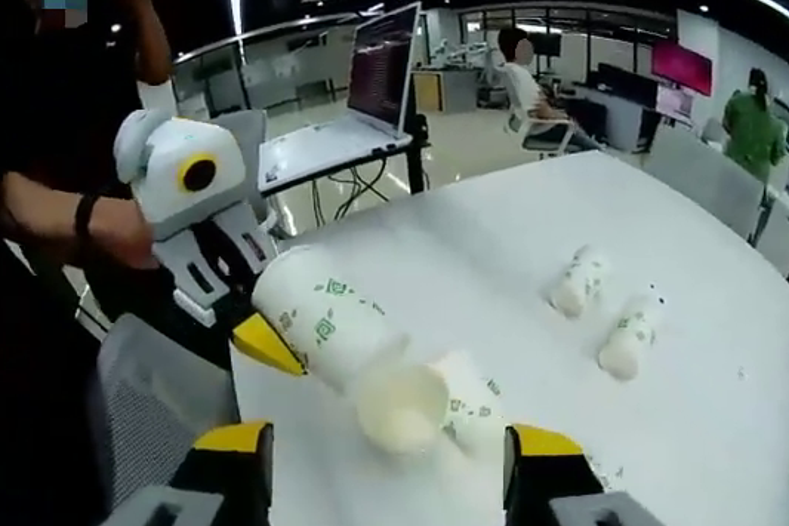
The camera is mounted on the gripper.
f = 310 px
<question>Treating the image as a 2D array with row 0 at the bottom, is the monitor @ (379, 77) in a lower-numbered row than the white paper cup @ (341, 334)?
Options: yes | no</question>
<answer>no</answer>
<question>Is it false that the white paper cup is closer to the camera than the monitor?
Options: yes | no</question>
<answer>no</answer>
